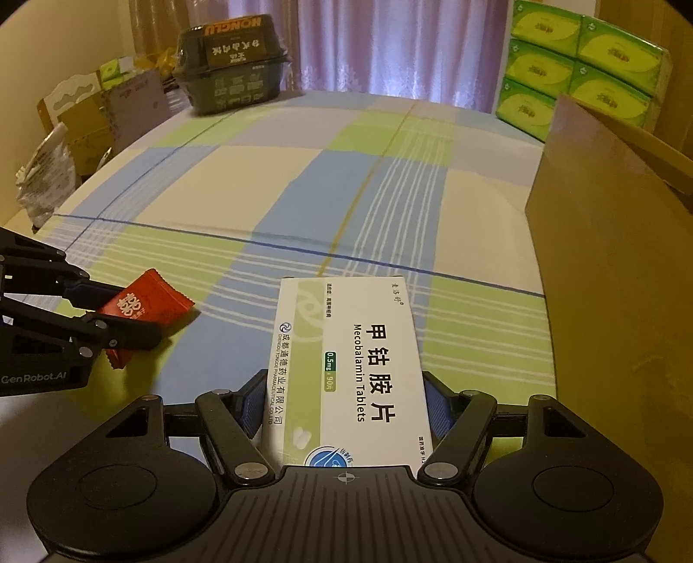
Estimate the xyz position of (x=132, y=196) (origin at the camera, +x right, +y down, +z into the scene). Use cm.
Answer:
(-24.5, -12.0, 30.6)

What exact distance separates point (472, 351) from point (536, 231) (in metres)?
0.14

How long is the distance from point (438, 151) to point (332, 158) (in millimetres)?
130

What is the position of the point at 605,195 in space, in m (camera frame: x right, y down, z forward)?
(0.138, -0.055, 0.123)

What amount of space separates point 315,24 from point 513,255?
136.4cm

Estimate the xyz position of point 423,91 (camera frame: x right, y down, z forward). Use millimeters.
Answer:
(340, -886, 1149)

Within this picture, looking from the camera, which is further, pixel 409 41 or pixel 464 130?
pixel 409 41

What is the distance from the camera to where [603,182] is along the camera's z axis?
0.12m

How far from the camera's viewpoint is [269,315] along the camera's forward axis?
0.652 feet

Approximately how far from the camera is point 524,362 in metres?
0.17

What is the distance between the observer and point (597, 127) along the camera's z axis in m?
0.12

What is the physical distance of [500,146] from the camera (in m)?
0.38

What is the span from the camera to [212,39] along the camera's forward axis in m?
0.36

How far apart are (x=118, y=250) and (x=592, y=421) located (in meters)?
0.37

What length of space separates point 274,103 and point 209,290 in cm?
43.5

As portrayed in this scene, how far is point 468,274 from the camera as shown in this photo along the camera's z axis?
22.1cm

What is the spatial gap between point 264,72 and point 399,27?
0.95 metres

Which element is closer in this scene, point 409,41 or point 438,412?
point 438,412

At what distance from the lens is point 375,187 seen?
294mm

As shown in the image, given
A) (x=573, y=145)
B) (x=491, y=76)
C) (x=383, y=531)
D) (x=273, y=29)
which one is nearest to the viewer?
(x=383, y=531)

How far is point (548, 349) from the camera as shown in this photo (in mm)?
179

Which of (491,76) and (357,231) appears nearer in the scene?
(357,231)

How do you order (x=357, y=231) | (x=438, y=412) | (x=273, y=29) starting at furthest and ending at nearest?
(x=273, y=29)
(x=357, y=231)
(x=438, y=412)
